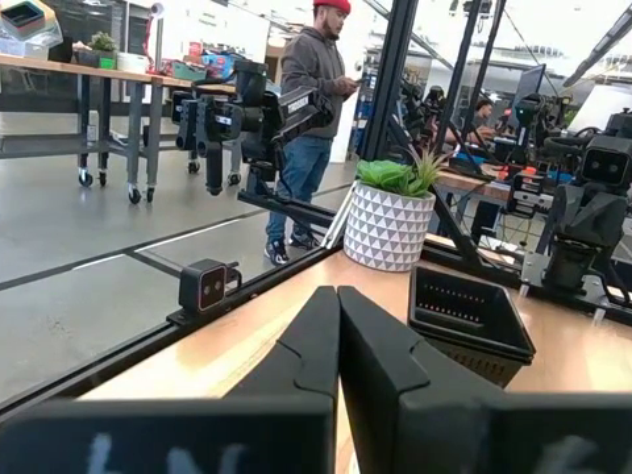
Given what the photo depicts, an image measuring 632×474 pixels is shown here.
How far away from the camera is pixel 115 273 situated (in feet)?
7.720

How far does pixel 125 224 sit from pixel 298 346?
3.289 m

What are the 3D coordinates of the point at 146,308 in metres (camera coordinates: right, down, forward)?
(-0.829, 0.351, 2.053)

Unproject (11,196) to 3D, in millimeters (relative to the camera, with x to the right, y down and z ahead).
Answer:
(-2333, -306, 3159)

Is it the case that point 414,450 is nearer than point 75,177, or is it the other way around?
point 414,450

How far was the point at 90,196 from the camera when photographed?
11.416 feet

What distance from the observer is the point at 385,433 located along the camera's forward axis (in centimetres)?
6.9

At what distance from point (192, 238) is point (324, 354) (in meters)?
3.068

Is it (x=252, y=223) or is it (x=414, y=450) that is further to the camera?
(x=252, y=223)

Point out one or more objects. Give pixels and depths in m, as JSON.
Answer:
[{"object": "person", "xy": [315, 61], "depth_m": 2.157}]

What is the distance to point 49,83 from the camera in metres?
3.632

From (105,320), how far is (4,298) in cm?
51.3

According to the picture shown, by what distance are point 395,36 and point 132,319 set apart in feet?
5.645

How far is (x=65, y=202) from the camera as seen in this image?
10.737ft

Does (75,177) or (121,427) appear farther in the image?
(75,177)

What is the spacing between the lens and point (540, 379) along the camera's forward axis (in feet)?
1.534

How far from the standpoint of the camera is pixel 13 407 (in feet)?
0.981

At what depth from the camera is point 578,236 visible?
25.83 inches
